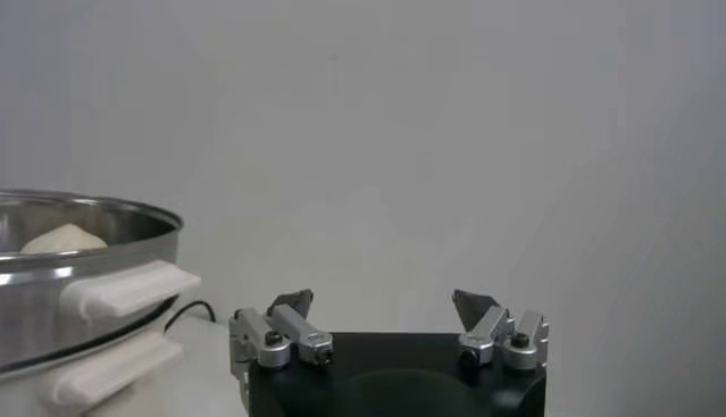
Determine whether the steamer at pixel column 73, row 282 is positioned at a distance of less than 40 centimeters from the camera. yes
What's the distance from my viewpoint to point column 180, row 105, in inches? Somewhere near 25.2 inches.
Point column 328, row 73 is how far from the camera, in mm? 574 millimeters from the camera.
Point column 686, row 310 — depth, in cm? 48.8 centimeters or so.
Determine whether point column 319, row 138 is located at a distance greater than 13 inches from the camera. yes
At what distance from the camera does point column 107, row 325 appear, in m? 0.277 meters or so.
